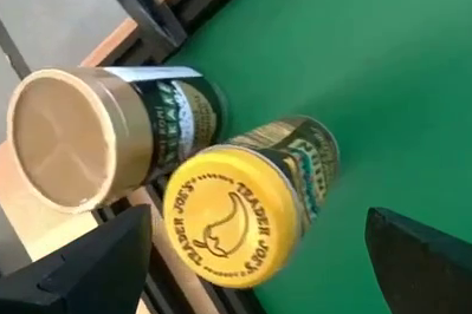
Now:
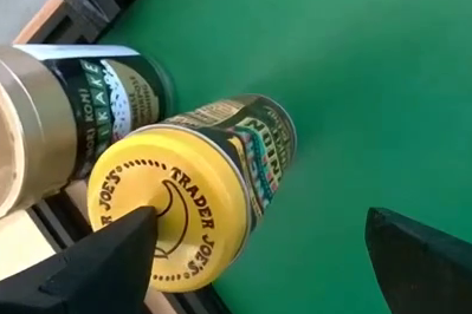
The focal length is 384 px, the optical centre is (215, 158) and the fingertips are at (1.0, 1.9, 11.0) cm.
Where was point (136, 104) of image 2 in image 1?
[198, 120]
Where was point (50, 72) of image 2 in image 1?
[135, 92]
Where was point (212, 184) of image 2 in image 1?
[270, 198]
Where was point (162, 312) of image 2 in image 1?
[204, 309]
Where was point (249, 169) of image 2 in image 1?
[301, 185]
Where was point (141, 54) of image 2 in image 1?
[203, 76]
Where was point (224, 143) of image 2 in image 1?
[280, 163]
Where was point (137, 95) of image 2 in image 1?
[200, 112]
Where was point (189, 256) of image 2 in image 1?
[246, 257]
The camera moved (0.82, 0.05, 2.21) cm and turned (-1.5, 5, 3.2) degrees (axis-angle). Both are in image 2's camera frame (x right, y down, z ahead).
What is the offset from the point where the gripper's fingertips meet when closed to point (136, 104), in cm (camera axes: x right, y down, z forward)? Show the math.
Match in image 1: (198, 120)
Lens distortion: small
Corrected for the turn = (198, 120) rotated by (1.5, -5, -3.2) degrees = (162, 111)
Disparity in x = 162 - 136 = 26 px
Pixels from centre = 162 - 215 = -53 px
Depth = (focal length × move right - pixels from centre × move ahead) / disparity = (384 × 0.82 - (-53) × 2.21) / 26 = (314.88 - (-117.13)) / 26 = 432.01 / 26 = 16.6 cm
Right of the camera = (x - centre x) × depth / focal length = (136 - 215) × 16.6 / 384 = -3.4 cm
Down from the camera = (y - centre y) × depth / focal length = (104 - 158) × 16.6 / 384 = -2.3 cm
Offset = (right, down, depth) - fingertips = (-3.4, -2.3, 16.6) - (1.0, 1.9, 11.0) = (-4.4, -4.2, 5.6) cm
Between the fingers? no
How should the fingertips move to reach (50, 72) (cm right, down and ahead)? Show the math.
Match in image 1: (135, 92)
Lens distortion: small
Corrected for the turn = (135, 92) rotated by (1.5, -5, -3.2) degrees = (95, 86)
Disparity in x = 95 - 50 = 45 px
Pixels from centre = 95 - 215 = -120 px
Depth = (focal length × move right - pixels from centre × move ahead) / disparity = (384 × 0.82 - (-120) × 2.21) / 45 = (314.88 - (-265.2)) / 45 = 580.08 / 45 = 12.9 cm
Right of the camera = (x - centre x) × depth / focal length = (50 - 215) × 12.9 / 384 = -5.5 cm
Down from the camera = (y - centre y) × depth / focal length = (72 - 158) × 12.9 / 384 = -2.9 cm
Offset = (right, down, depth) - fingertips = (-5.5, -2.9, 12.9) - (1.0, 1.9, 11.0) = (-6.5, -4.8, 1.9) cm
Between the fingers? no
